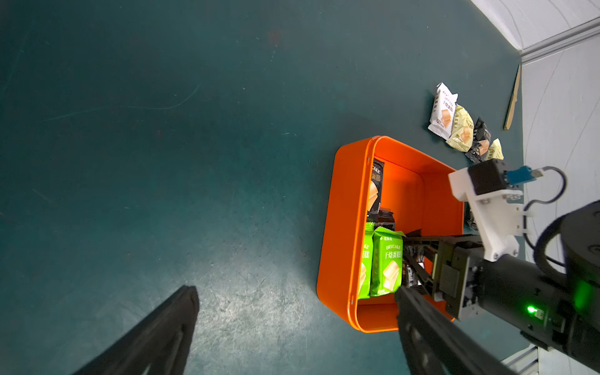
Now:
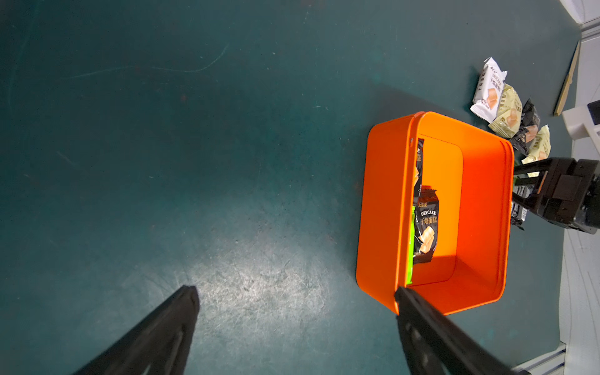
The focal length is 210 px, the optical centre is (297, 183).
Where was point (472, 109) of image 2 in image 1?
[429, 128]
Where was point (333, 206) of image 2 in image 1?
[305, 224]
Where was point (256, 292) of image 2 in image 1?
[233, 312]
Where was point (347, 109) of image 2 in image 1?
[314, 134]
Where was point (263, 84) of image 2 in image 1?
[234, 116]
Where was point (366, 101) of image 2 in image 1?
[332, 126]
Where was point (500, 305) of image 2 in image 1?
hidden
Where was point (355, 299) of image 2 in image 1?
[331, 312]
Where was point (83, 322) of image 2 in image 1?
[55, 357]
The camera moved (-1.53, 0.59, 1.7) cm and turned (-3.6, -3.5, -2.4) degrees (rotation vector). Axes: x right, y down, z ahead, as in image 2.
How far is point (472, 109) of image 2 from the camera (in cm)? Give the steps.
In image 1: (429, 128)
Lens distortion: small
With the camera's turn undone = (429, 128) rotated by (3.6, 3.5, 2.4) degrees = (453, 117)
Parallax in x = 453 - 472 = -19 px
Pixels from centre = 453 - 297 = 156 px
Depth = (focal length × move right - pixels from centre × move ahead) / parallax = (210 × (-1.53) - 156 × 1.7) / (-19) = (-321.3 - 265.2) / (-19) = -586.5 / (-19) = 30.9 cm
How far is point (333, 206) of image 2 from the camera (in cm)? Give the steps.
In image 1: (305, 224)
Lens distortion: small
With the camera's turn undone = (305, 224) rotated by (3.6, 3.5, 2.4) degrees = (316, 211)
Parallax in x = 316 - 333 = -17 px
Pixels from centre = 316 - 297 = 19 px
Depth = (focal length × move right - pixels from centre × move ahead) / parallax = (210 × (-1.53) - 19 × 1.7) / (-17) = (-321.3 - 32.3) / (-17) = -353.6 / (-17) = 20.8 cm
